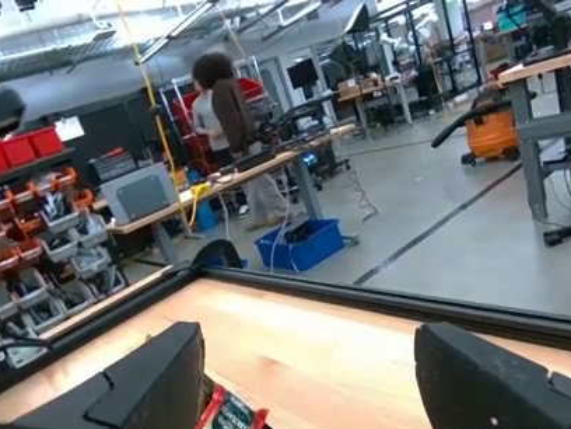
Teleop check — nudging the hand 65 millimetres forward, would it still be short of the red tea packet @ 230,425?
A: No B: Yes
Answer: B
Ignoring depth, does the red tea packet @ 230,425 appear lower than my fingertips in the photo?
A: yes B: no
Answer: A
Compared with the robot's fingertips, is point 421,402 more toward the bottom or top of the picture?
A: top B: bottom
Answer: B
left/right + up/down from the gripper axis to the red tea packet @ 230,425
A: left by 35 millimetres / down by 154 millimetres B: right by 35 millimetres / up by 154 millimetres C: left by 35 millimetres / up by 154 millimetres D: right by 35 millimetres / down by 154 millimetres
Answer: A
